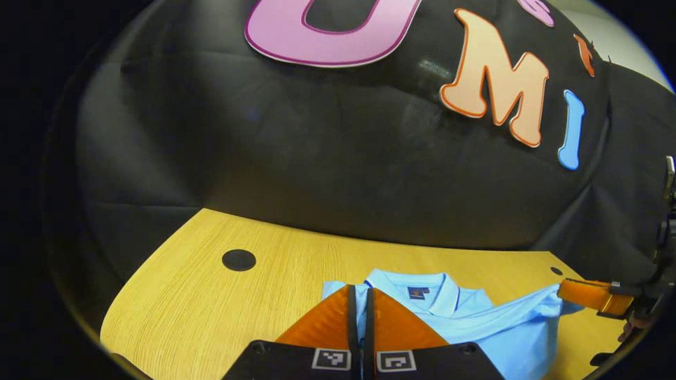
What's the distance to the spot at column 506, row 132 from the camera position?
Depth: 33.8 centimeters.
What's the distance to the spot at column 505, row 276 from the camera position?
Depth: 33.3 centimeters.
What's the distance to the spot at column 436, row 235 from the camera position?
Depth: 42.1 centimeters.
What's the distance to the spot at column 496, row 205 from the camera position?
Depth: 40.0 centimeters.
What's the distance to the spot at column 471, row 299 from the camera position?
Depth: 25.8 centimeters.
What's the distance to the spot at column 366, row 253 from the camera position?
Depth: 36.4 centimeters.
